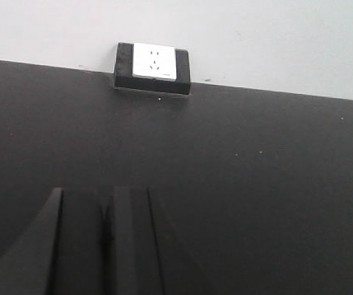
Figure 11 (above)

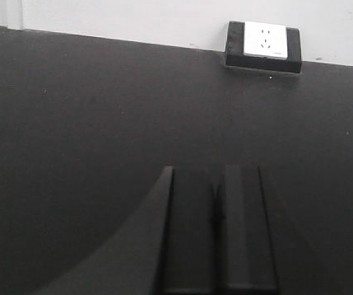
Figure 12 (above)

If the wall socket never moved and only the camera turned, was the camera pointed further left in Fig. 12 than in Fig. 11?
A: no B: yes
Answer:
B
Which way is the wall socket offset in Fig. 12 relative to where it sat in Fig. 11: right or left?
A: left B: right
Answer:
B
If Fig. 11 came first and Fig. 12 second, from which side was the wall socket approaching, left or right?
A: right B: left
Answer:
B
